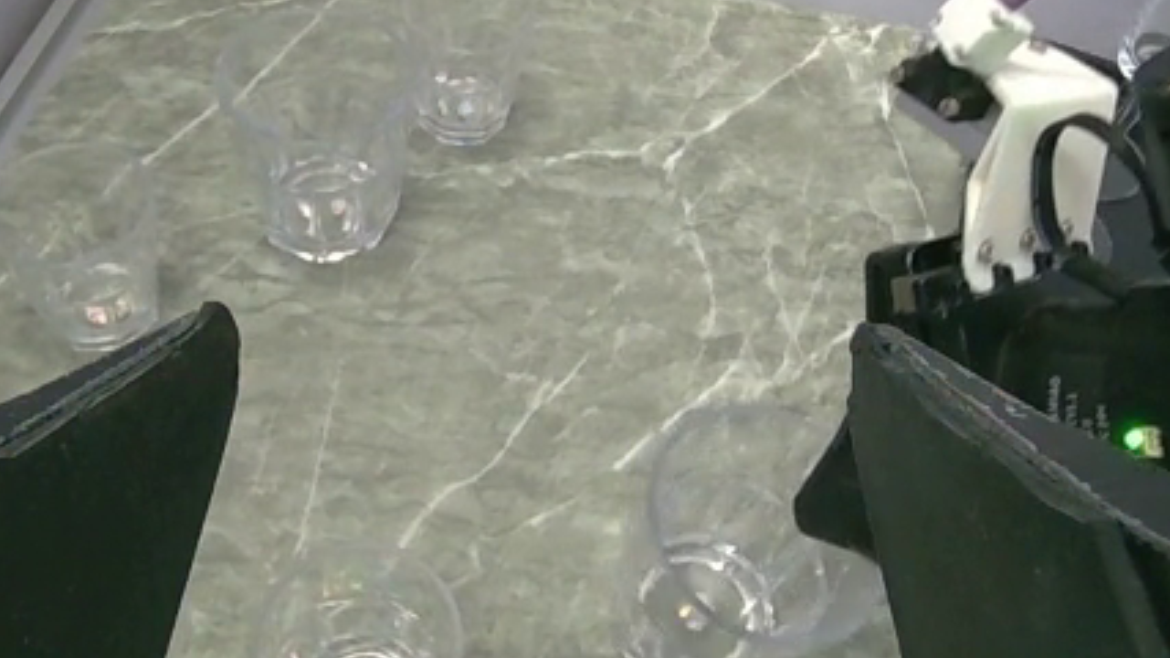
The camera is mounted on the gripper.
the small tumbler at (72, 223) grasp width: 0.065 metres.
the small tumbler at (72, 223) observed depth: 0.485 metres.
